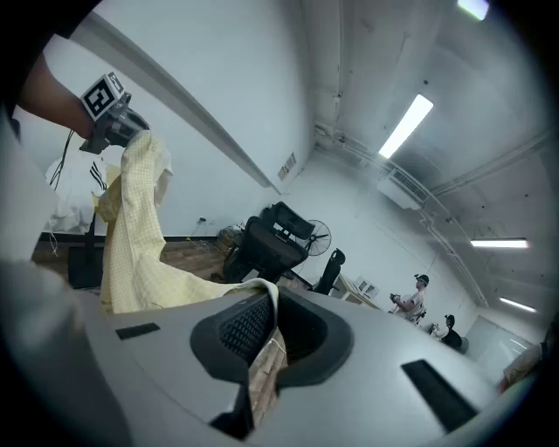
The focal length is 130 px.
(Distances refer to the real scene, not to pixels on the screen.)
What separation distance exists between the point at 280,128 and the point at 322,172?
1822 millimetres

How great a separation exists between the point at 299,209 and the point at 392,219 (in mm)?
2375

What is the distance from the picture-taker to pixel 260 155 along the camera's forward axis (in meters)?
1.785

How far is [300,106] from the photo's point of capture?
168.9 cm

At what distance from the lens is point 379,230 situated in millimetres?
2751

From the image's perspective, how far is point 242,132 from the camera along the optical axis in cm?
127.3

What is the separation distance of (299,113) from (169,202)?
2.250 meters

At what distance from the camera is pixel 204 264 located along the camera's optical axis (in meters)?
1.590

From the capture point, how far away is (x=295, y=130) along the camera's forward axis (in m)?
2.046

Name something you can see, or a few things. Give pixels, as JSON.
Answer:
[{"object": "cloth", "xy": [140, 253]}]

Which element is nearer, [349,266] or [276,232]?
[276,232]

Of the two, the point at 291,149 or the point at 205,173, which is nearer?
the point at 205,173

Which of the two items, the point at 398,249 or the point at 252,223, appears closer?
the point at 252,223

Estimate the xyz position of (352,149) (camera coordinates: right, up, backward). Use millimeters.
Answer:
(1582, 1565, -2462)

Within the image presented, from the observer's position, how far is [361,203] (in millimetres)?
2910

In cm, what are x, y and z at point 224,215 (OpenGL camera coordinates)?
(-92.8, 11.0, -215.7)

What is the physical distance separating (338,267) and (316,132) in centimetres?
282.9

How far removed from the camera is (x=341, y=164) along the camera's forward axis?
3.076 meters
